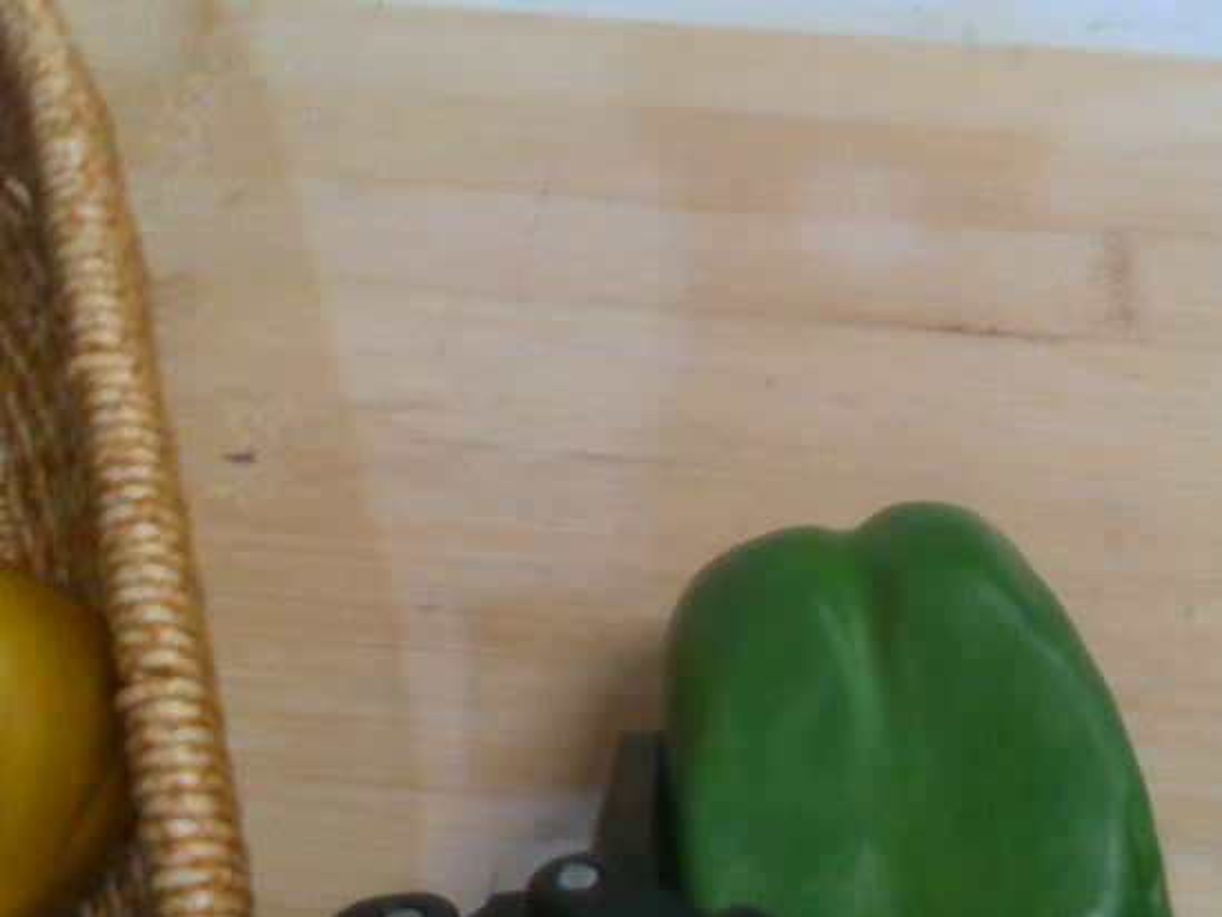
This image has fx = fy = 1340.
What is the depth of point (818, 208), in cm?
26.9
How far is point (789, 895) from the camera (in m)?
0.159
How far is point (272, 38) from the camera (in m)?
0.284
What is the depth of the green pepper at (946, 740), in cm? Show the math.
Real span ≈ 5.8 cm
Opposite edges: (670, 769), (1122, 723)
Apparent span = √((1122 − 670)² + (769 − 723)²) = 454 px
Distance = focal length × real span / apparent span = 1340 × 5.8 / 454 = 17.1 cm
